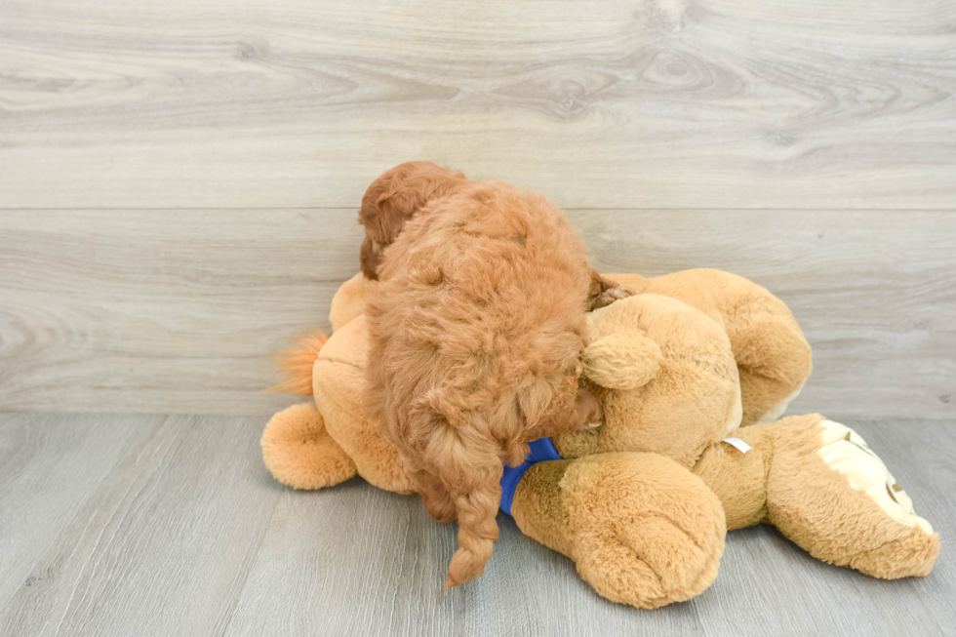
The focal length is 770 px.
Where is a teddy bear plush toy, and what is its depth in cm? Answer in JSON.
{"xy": [648, 445], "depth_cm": 63.8}
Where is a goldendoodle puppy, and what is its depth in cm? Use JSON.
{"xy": [477, 348], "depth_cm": 52.2}
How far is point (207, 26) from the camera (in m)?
0.759
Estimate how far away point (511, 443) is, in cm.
54.2
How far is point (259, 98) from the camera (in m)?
0.773
